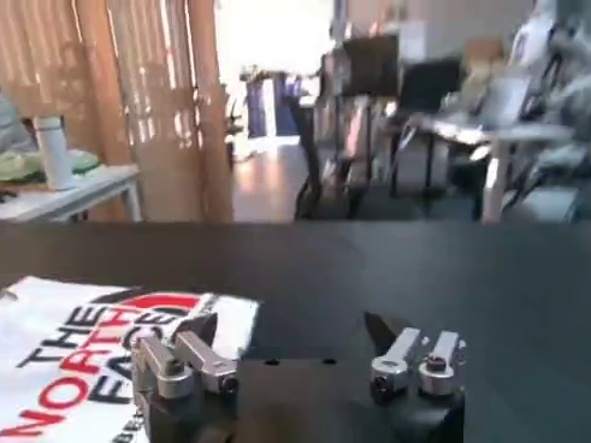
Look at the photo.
the point at [145, 105] ↔ the point at [11, 362] distance (cm): 215
the point at [3, 159] depth estimate (cm): 106
depth of the shirt at [42, 360] (cm): 33
the point at [5, 48] range from camera (cm): 210
the point at [574, 313] to the shirt at [42, 360] dist (cm): 46
real distance the point at [3, 159] to the point at [5, 48] (cm): 152
d_depth(the point at [145, 105], the point at [157, 263]) (cm): 171
